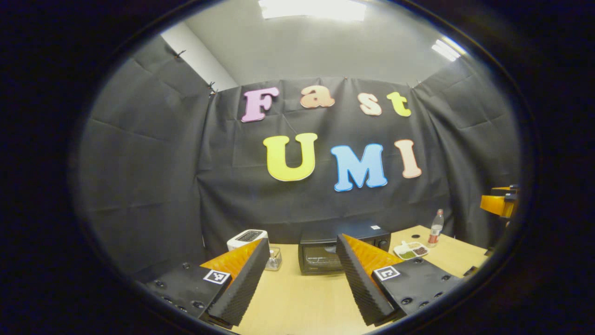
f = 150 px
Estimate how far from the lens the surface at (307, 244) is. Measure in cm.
Around 49.5 centimeters.

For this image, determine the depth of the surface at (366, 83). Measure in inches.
41.9 inches from the camera.

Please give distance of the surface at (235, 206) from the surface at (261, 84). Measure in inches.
Best guess: 47.8 inches.

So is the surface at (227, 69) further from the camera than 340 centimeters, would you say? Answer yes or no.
no

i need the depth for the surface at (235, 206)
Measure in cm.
Depth: 91.1 centimeters.

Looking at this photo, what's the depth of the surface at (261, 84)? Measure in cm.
About 115.7 centimeters.

